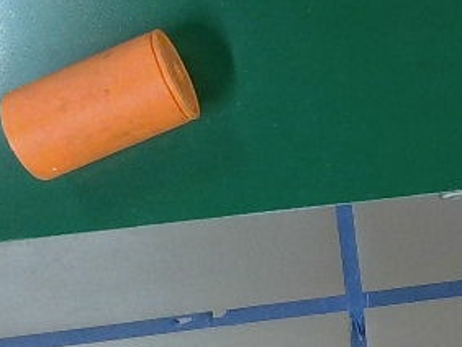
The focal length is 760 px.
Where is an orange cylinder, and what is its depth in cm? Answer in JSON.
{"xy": [128, 94], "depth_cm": 35.5}
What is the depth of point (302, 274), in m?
0.463
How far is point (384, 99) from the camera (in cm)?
37.9
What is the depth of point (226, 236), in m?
0.460
